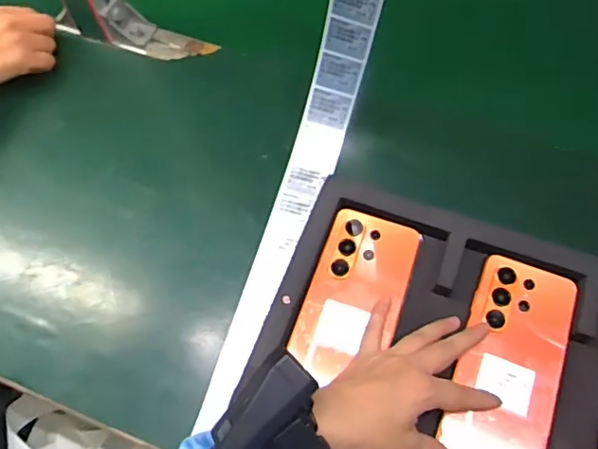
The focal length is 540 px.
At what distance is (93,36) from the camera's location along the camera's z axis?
626 mm

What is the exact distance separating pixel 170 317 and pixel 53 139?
0.240m

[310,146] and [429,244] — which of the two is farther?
[310,146]

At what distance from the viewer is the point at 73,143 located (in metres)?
0.570

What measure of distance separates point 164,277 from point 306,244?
0.440ft

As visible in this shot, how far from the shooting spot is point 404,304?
45.7 centimetres

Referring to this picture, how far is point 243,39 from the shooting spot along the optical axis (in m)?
1.546

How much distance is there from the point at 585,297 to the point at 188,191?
1.212 feet

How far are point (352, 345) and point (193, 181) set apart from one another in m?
0.225

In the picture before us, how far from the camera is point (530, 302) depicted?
0.449 m

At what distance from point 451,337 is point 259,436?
0.577 feet

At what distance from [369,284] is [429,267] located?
0.059m

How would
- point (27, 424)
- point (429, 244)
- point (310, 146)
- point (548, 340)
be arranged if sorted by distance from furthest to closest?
point (27, 424), point (310, 146), point (429, 244), point (548, 340)

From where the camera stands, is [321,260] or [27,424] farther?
[27,424]

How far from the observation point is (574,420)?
411 millimetres

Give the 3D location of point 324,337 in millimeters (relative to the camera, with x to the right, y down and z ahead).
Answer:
(21, 92, 447)

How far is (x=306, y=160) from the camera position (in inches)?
21.04

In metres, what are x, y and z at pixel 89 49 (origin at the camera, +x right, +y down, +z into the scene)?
(-0.234, -0.196, 0.614)

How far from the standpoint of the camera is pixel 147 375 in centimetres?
46.6

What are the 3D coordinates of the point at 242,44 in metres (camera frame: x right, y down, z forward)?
(-0.164, -0.523, 1.565)

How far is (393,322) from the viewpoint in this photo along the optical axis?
0.449 m

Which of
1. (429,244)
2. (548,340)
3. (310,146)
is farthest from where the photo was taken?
(310,146)

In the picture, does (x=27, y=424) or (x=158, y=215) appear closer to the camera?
(x=158, y=215)
